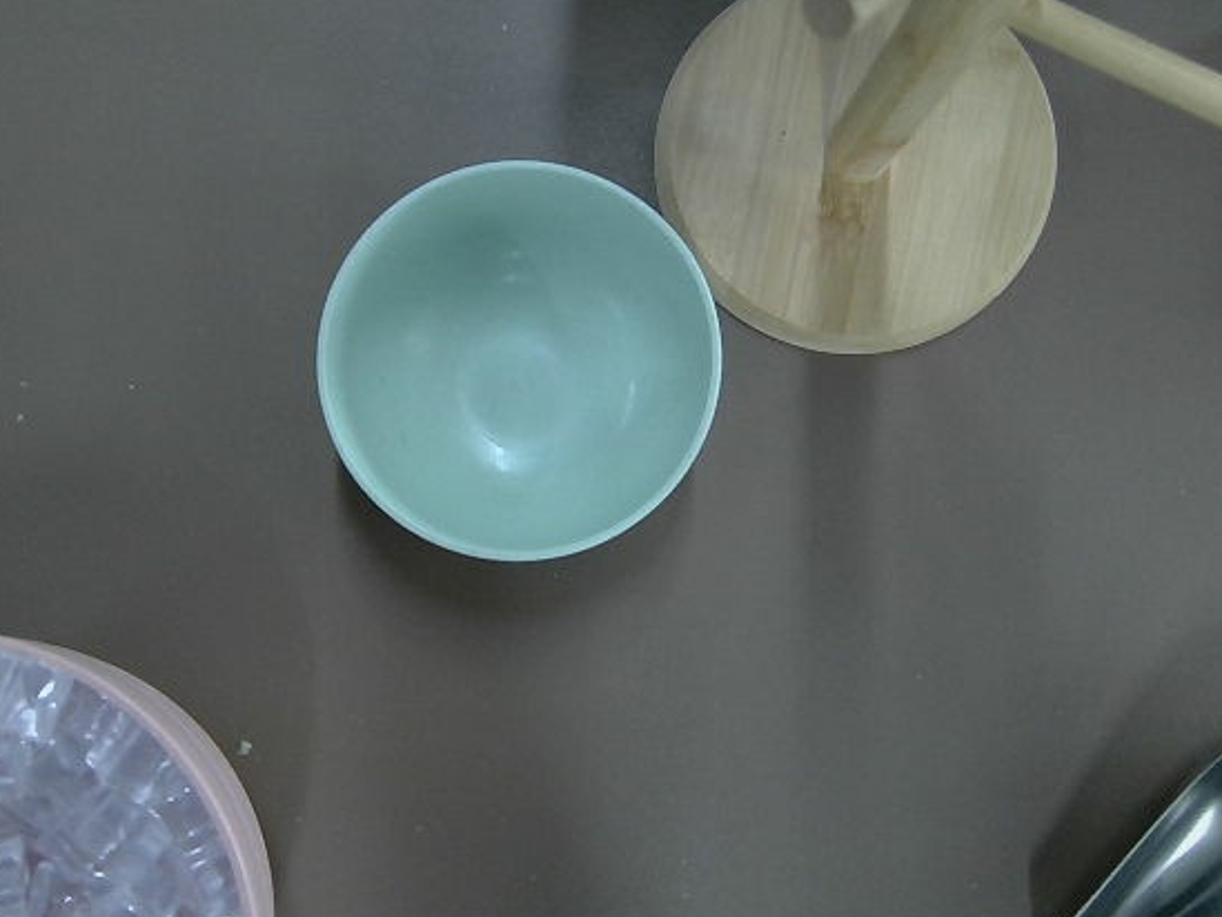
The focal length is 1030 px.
object width the pale green bowl	5 in
camera depth of the wooden stand	14 in
the pale green bowl z-depth	15 in
